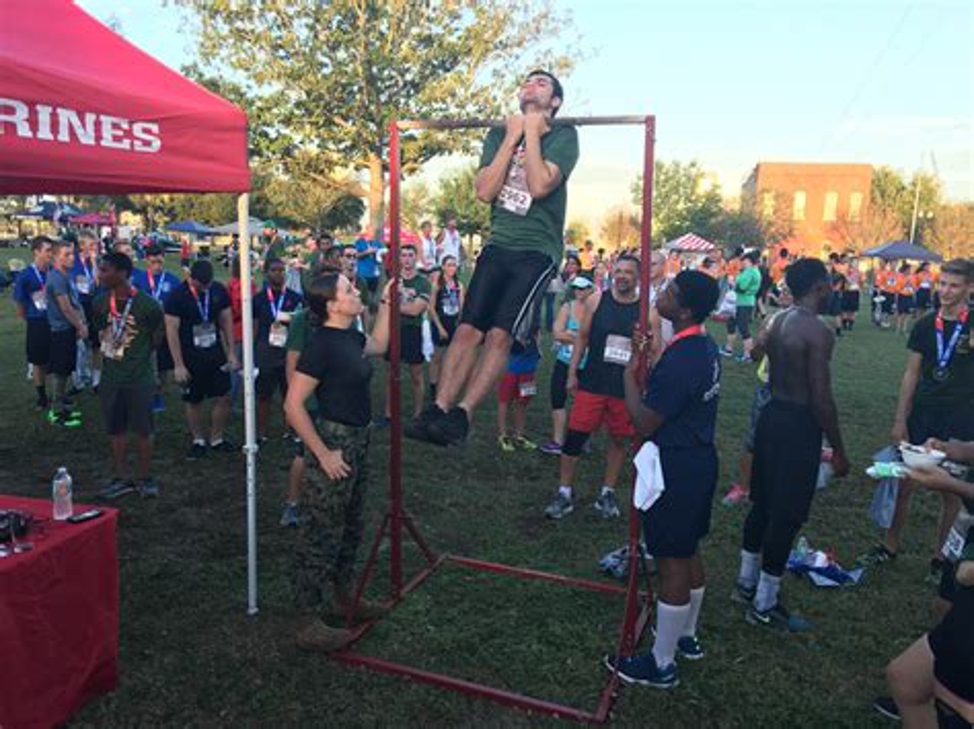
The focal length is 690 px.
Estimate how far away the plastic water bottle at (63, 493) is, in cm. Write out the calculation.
Edge pixels: (60, 466), (62, 521)
Physical span ~ 26.7 cm
Span in pixels = sqrt((62 - 60)**2 + (521 - 466)**2) = 55 px
Depth = focal length * physical span / span in pixels = 690 * 26.7 / 55 = 335.0 cm
